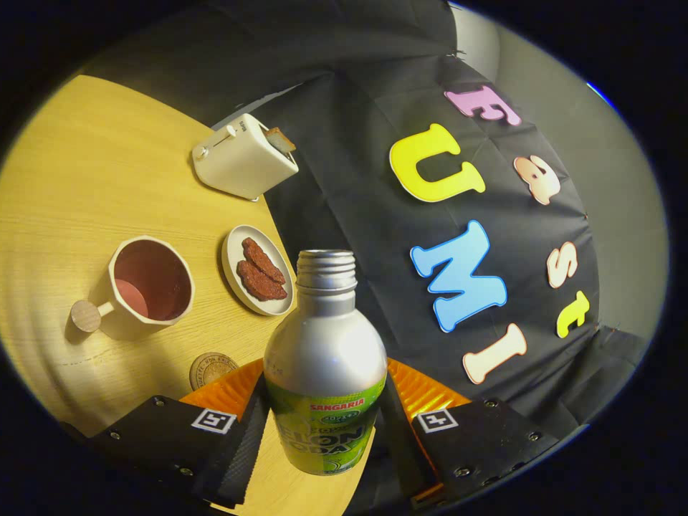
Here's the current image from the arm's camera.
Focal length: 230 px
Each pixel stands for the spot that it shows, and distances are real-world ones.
distance from the spot at pixel [468, 182] to the spot at pixel [177, 346]?
Answer:
0.871 meters
Let me know the depth of the spot at pixel [177, 346].
Answer:
0.204 meters
How far back from the lens is the spot at pixel [468, 182]?
Answer:
0.672 meters
distance camera the spot at pixel [239, 203]
Answer:
0.536 meters
Which lies at a shorter distance from the camera: the spot at pixel [437, 354] or the spot at pixel [369, 345]?
Answer:
the spot at pixel [369, 345]
